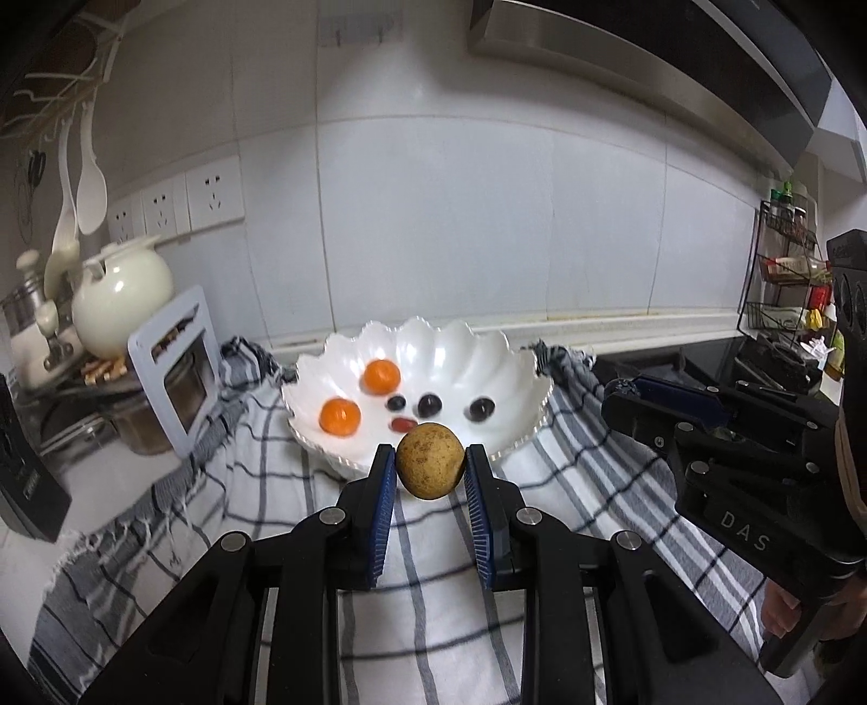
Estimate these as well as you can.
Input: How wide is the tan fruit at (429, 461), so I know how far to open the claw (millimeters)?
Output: About 25mm.
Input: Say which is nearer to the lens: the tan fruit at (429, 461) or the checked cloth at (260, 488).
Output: The tan fruit.
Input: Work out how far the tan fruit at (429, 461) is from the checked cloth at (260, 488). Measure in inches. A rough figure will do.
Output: About 11in.
